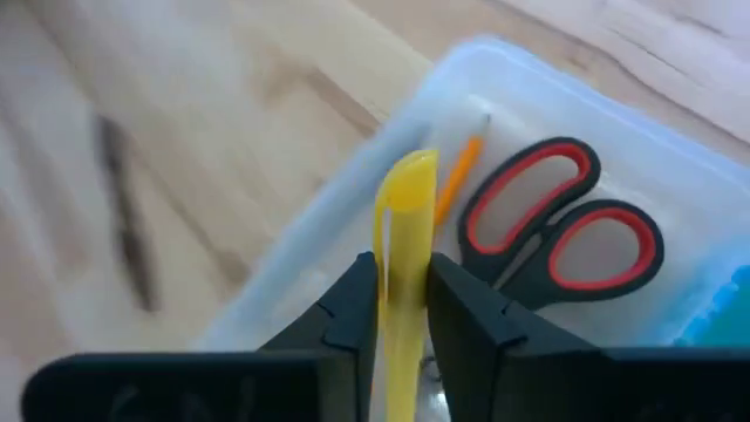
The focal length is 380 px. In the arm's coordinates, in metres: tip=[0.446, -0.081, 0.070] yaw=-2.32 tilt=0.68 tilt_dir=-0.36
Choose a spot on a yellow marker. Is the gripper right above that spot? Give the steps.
Yellow marker: pixel (401, 276)
Where the gripper would land: (410, 276)
Error right in the picture ≈ -0.001 m
Error up in the picture ≈ -0.001 m
Picture right, in the arm's axes = (cos(yaw), sin(yaw)) = (cos(-2.32), sin(-2.32)) = (-0.681, -0.732)
Picture up, in the arm's axes = (-sin(yaw), cos(yaw)) = (0.732, -0.681)
Move = error right × picture right + error up × picture up = -0.001 × (-0.681, -0.732) + (-0.001) × (0.732, -0.681) = (0.000, 0.001) m
New position = tip + move = (0.446, -0.081) + (0.000, 0.001) = (0.446, -0.080) m
Length of the move = √(0.000² + 0.001²) = 0.001 m
Lined up (within 0.02 m)? 0.001 < 0.02, so yes
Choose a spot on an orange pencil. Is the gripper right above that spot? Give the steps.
Orange pencil: pixel (456, 179)
Where the gripper would land: (410, 276)
Error right in the picture ≈ 0.008 m
Error up in the picture ≈ 0.053 m
Picture right, in the arm's axes = (cos(yaw), sin(yaw)) = (cos(-2.32), sin(-2.32)) = (-0.681, -0.732)
Picture up, in the arm's axes = (-sin(yaw), cos(yaw)) = (0.732, -0.681)
Move = error right × picture right + error up × picture up = 0.008 × (-0.681, -0.732) + 0.053 × (0.732, -0.681) = (0.033, -0.042) m
New position = tip + move = (0.446, -0.081) + (0.033, -0.042) = (0.479, -0.123) m
Length of the move = √(0.033² + (-0.042)²) = 0.053 m
Lined up (within 0.02 m)? 0.053 ≥ 0.02, so no
